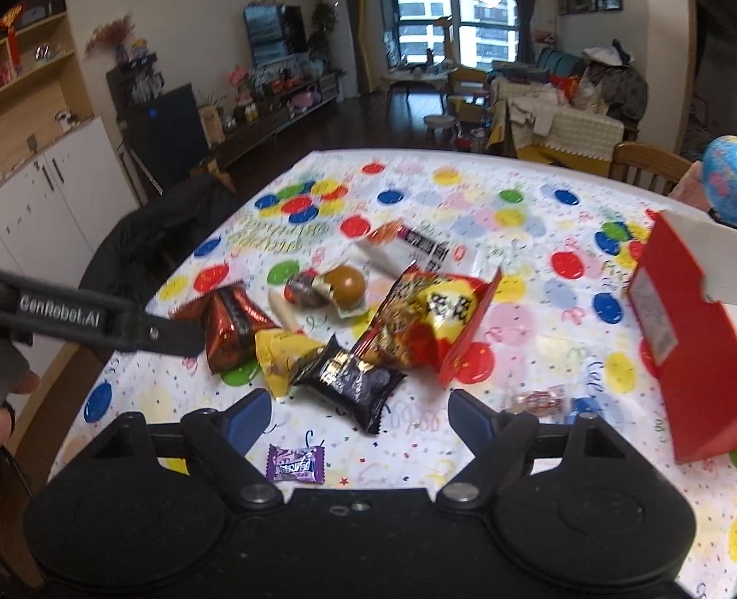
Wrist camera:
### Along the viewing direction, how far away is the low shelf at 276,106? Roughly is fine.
2.7 m

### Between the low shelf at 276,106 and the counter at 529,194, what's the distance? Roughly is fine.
3.1 m

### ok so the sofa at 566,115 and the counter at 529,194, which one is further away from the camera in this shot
the sofa

